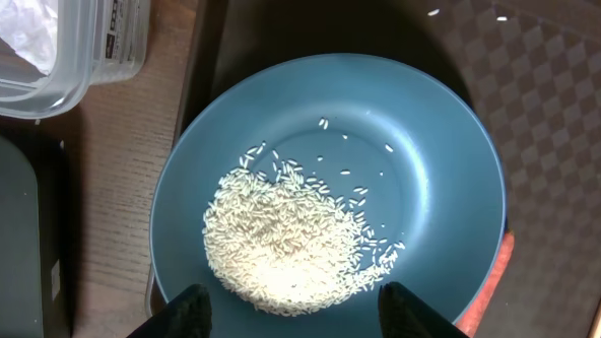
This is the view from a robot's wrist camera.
The rice near (283, 238) sideways from the fingers: how far (centimeters)? Answer in JSON. Count right as positive.
Answer: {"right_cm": -0.7}
Tell me the sideways offset of the light-blue bowl near (437, 196) relative to the end effector. Measure in centimeters. Answer in JSON. Count right as positive.
Answer: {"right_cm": 9.6}
I need the approach-axis distance from the fingertips to the rice near (283, 238). Measure in centimeters. Answer in JSON.
Answer: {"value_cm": 11.5}
The light-blue bowl near (437, 196): how far in front of the fingers, along the direction the hand points (centimeters)? Answer in JSON.
Answer: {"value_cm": 12.6}
